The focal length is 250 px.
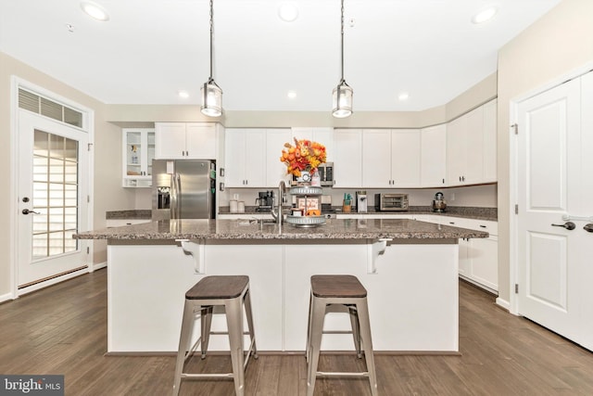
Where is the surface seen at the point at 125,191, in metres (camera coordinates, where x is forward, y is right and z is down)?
(4.63, -3.12, -0.12)

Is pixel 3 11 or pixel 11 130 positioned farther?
pixel 11 130

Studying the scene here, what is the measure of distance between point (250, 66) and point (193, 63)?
0.65m

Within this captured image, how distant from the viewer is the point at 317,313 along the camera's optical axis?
1340mm

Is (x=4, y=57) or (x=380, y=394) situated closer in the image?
(x=380, y=394)

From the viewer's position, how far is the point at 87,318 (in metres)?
2.39

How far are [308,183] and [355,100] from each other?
2688mm

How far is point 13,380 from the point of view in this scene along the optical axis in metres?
1.55

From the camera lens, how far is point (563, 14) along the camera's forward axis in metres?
2.03

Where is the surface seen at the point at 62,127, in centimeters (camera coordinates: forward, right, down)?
(344, -317, -95)

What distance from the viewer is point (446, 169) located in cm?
416

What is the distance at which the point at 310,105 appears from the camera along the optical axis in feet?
13.5

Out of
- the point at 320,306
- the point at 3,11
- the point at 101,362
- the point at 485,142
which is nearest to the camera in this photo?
the point at 320,306

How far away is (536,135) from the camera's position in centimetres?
227

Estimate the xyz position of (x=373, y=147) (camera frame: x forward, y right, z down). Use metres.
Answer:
(4.45, 1.36, -0.88)

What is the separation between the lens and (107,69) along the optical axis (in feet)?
9.98

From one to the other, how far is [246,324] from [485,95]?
3.74 metres

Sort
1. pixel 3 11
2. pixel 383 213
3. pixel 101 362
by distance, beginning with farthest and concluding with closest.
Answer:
1. pixel 383 213
2. pixel 3 11
3. pixel 101 362

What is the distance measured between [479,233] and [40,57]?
453cm

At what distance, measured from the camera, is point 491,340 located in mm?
2016

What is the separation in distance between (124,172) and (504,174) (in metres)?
5.54

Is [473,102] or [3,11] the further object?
[473,102]

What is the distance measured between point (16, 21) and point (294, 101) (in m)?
3.00
